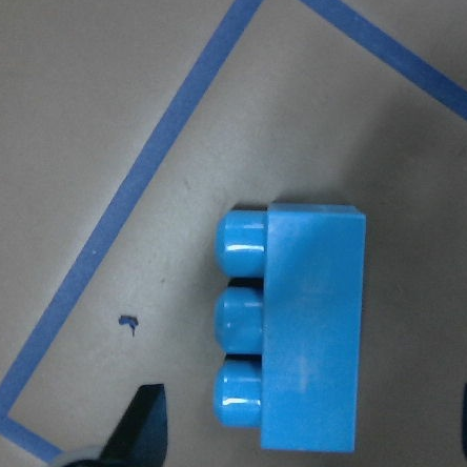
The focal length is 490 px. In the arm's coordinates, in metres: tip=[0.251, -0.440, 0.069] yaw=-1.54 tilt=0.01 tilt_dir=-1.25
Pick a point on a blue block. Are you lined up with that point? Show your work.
Blue block: at (297, 324)
Spot straight below the gripper: (312, 358)
Offset right in the image ≈ -0.006 m
Offset up in the image ≈ 0.014 m
Image right, in the arm's axes = (cos(yaw), sin(yaw)) = (cos(-1.54), sin(-1.54)) = (0.031, -1.000)
Image up, in the arm's axes = (-sin(yaw), cos(yaw)) = (1.000, 0.031)
Move = offset right · image right + offset up · image up = -0.006 · (0.031, -1.000) + 0.014 · (1.000, 0.031) = (0.014, 0.006) m
New position = tip + move = (0.251, -0.440) + (0.014, 0.006) = (0.265, -0.434) m
Distance to move = √(0.014² + 0.006²) = 0.015 m
Lined up (within 0.02 m)? 0.015 < 0.02, so yes
